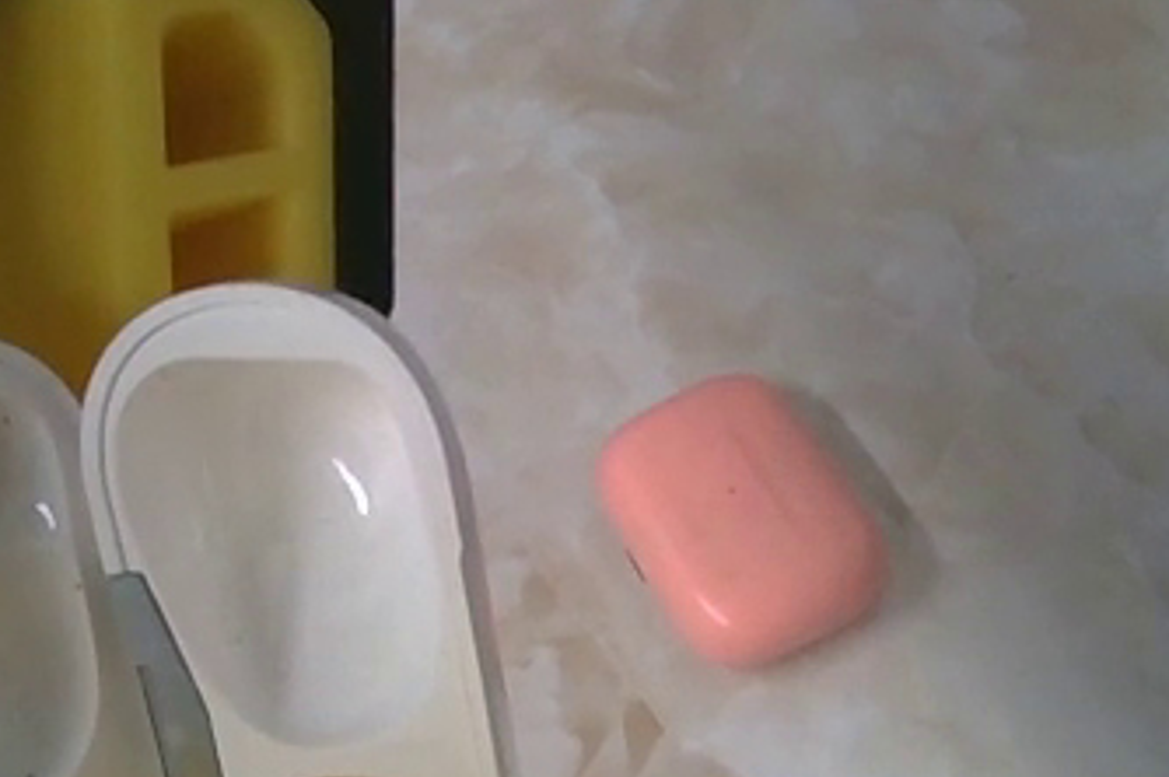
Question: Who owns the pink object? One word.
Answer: Unknown

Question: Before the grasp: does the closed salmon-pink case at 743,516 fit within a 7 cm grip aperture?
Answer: yes

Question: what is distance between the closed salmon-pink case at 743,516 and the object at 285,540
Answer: My estimate is 19.3 cm.

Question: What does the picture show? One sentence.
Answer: A small salmon-pink case lies on a marbled beige surface, with glossy white gripper parts and a yellow and black object at the left.

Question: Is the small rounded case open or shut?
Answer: It's shut.

